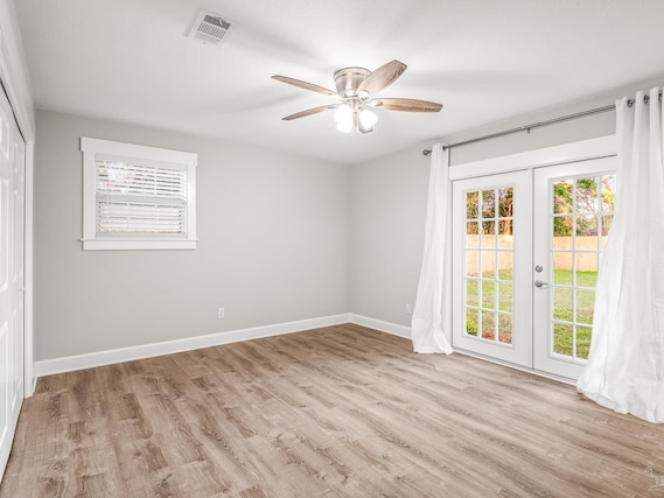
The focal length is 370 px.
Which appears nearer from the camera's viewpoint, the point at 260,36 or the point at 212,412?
the point at 260,36

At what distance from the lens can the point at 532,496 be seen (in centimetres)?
188

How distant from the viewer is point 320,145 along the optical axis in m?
4.80

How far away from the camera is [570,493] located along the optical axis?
6.23 ft

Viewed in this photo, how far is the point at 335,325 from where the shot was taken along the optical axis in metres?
5.70

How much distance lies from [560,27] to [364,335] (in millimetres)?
4005

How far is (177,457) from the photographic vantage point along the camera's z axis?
2.24 m

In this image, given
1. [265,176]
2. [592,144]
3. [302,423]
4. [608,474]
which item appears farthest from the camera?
[265,176]

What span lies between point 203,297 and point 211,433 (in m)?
2.26

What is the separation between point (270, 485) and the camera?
1986mm

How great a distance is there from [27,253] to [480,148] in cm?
446

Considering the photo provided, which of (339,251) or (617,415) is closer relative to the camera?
(617,415)

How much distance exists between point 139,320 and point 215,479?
2.61 metres

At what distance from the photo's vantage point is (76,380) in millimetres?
3461

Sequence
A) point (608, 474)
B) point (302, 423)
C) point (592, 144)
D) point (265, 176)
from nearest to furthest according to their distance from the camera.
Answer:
point (608, 474)
point (302, 423)
point (592, 144)
point (265, 176)

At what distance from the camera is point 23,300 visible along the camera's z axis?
3090 mm

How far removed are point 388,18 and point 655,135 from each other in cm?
229

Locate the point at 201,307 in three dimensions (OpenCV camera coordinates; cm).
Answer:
(-159, 71, 454)

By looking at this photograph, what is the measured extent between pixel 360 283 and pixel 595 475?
3950mm

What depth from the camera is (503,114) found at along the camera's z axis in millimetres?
3680

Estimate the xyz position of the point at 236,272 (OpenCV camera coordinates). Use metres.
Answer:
(-1.24, 0.30, 4.83)

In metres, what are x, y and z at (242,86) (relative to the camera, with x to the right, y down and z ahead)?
(-0.74, -1.33, 3.05)

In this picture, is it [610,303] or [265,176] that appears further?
[265,176]
